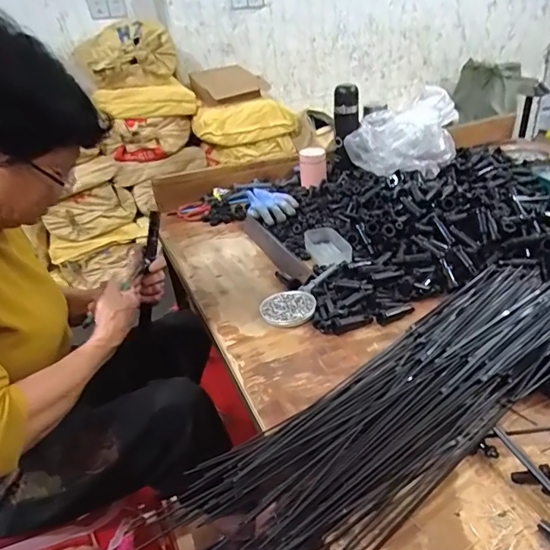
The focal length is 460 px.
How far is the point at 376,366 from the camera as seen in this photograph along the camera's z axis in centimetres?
57.5

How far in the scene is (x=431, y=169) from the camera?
41.79 inches

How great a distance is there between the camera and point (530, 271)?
686 mm

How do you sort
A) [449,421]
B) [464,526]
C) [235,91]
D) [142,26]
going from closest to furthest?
1. [464,526]
2. [449,421]
3. [142,26]
4. [235,91]

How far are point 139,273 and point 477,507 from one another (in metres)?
0.655

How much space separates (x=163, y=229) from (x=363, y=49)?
198.5 centimetres

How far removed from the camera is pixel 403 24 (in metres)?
2.572

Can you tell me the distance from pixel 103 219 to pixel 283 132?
892mm

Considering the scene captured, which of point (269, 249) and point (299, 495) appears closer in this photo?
point (299, 495)

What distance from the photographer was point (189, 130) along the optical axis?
2.189m

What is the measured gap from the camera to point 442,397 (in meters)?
0.498

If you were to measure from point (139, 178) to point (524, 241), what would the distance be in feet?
5.783

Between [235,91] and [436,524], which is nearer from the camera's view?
[436,524]

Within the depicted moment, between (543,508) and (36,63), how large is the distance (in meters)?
0.798

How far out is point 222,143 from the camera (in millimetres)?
2103

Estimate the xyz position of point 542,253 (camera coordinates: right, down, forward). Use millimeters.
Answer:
(431, -34, 721)

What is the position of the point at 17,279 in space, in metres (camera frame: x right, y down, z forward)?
(-0.392, 0.010, 0.747)

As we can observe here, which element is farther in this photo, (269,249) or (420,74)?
(420,74)

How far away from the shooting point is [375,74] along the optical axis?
259.2 centimetres

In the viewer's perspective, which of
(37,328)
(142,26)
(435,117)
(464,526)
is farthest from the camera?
(142,26)

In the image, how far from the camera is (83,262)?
2.230 meters

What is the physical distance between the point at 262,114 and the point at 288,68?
2.296 feet

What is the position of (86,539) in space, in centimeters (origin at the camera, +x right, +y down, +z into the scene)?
(-34.1, 48.1, 82.7)
